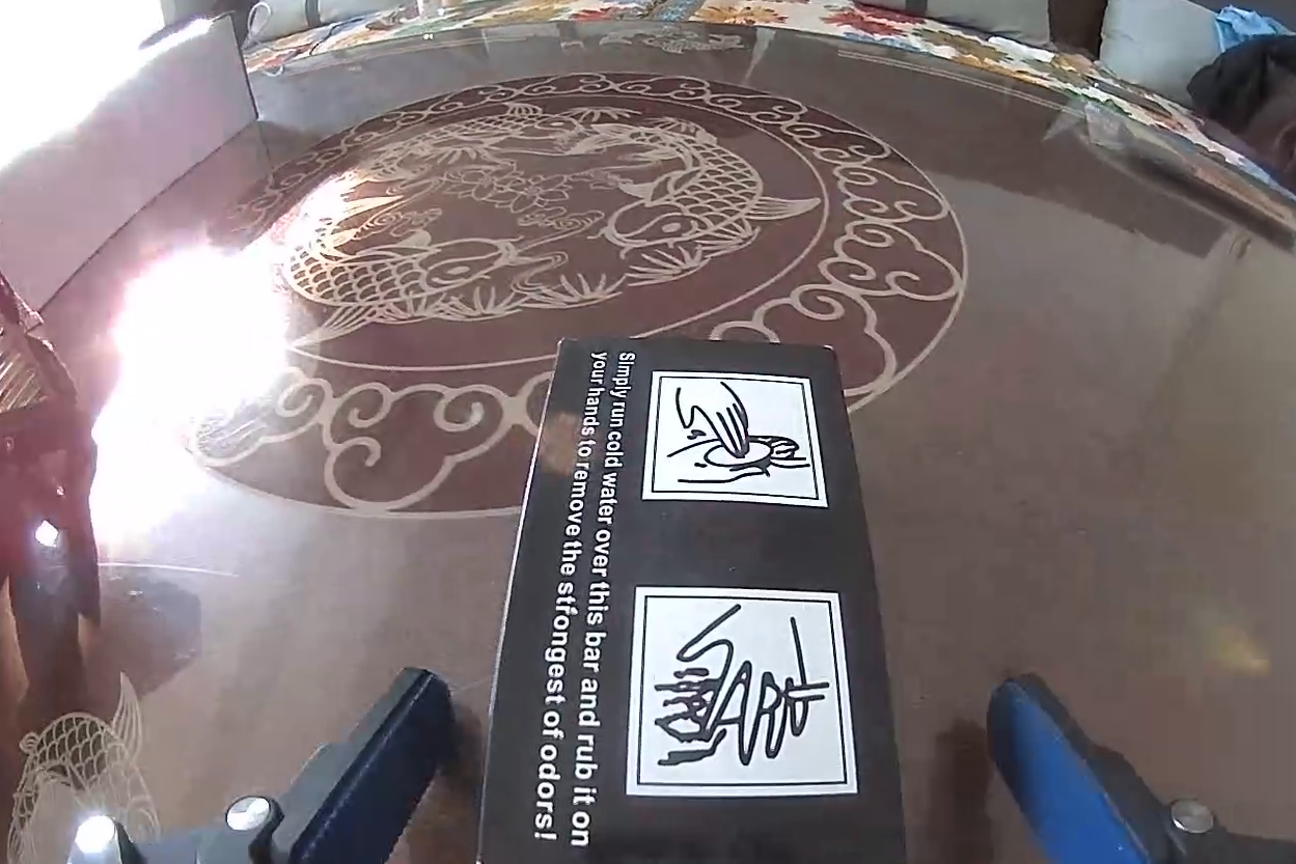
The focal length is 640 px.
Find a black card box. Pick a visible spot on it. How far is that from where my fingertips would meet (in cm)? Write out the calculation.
Where the fingertips would meet: at (720, 668), depth ≈ 12.9 cm
Black card box: at (695, 723), depth ≈ 8.4 cm
Ahead = object depth − fingertip depth = 8.4 − 12.9 = -4.5 cm
Right of the fingertips ≈ -0.4 cm
Down from the fingertips ≈ -0.5 cm
Total distance = √(ahead² + right² + down²) = √((-4.5)² + (-0.4)² + (-0.5)²) = 4.5 cm
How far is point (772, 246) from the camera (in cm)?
21.2
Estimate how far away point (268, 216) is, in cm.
23.6
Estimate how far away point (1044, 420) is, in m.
0.17
